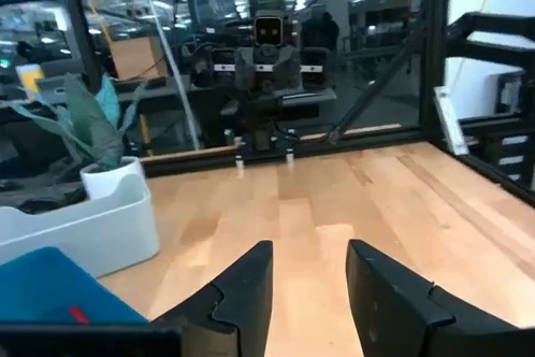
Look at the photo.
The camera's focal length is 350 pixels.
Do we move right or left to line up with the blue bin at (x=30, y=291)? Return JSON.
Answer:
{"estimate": "left"}
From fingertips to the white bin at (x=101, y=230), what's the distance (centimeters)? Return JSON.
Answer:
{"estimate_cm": 36.4}
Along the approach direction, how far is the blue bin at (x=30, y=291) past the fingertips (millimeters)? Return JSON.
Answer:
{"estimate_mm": 209}
